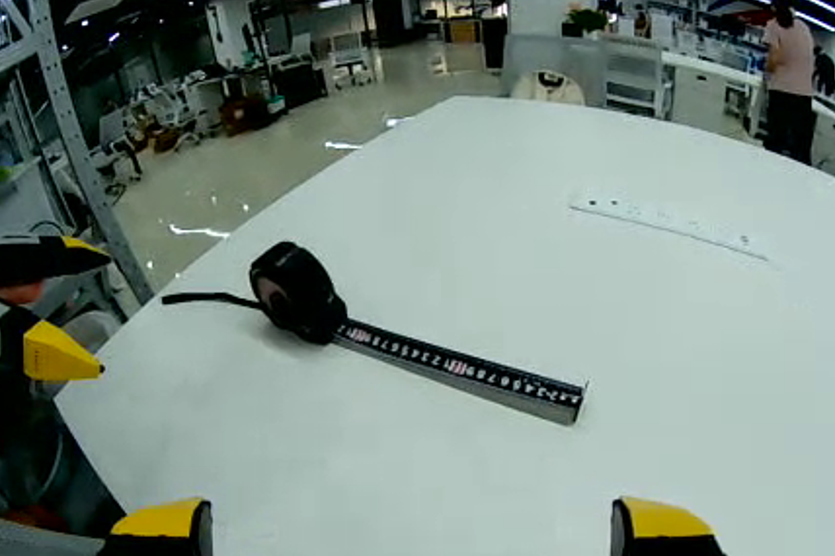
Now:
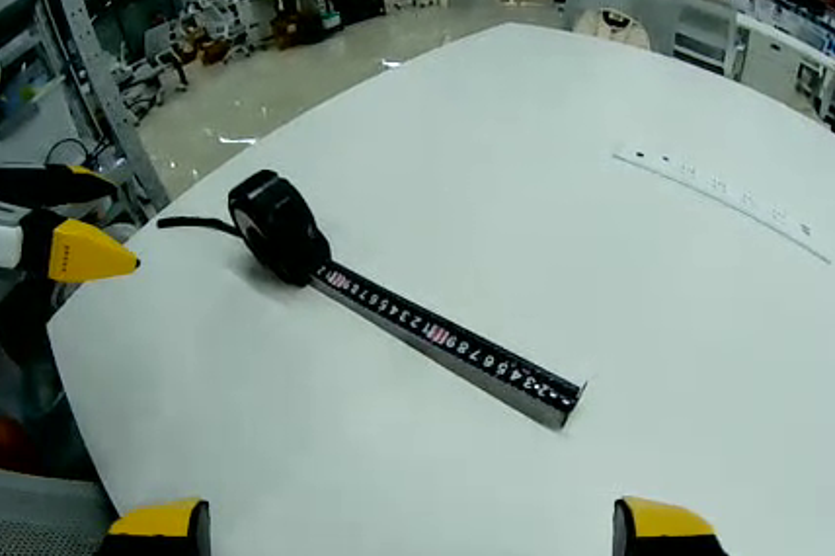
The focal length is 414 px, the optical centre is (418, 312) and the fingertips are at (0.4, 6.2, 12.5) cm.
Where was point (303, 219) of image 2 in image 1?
[324, 285]
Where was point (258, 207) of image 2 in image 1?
[284, 274]
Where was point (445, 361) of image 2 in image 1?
[466, 387]
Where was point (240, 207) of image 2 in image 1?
[265, 275]
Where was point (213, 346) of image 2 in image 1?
[244, 403]
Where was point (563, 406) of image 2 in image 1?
[572, 404]
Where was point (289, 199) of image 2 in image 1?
[311, 266]
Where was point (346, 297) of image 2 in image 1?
[368, 348]
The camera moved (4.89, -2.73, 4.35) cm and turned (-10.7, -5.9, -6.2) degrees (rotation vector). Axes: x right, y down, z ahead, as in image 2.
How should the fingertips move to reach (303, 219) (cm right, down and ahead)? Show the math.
Match in image 1: (324, 285)
Lens distortion: small
Without the rotation = (324, 285) rotated by (10.7, 5.9, 6.2) degrees = (373, 199)
Shift in x = 373 − 303 = 70 px
Pixels from centre = 373 − 418 = -45 px
Depth = (focal length × move right − pixels from centre × move ahead) / shift = (414 × 4.89 − (-45) × 4.35) / 70 = (2024.46 − (-195.75)) / 70 = 2220.21 / 70 = 31.7 cm
Right of the camera ≈ -9.2 cm
Down from the camera ≈ -7.4 cm
From the fingertips = (right, down, depth) − fingertips = (-9.2, -7.4, 31.7) − (0.4, 6.2, 12.5) = (-9.6, -13.6, 19.2) cm
Between the fingers? no
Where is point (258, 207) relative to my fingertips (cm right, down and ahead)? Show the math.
Match in image 1: (284, 274)
Lens distortion: too large to triangulate
Depth by eye ≈ 29.4 cm
Right of the camera ≈ -12.2 cm
Down from the camera ≈ -8.0 cm
From the fingertips = (right, down, depth) − fingertips = (-12.2, -8.0, 29.4) − (0.4, 6.2, 12.5) = (-12.6, -14.2, 16.9) cm
Between the fingers? no
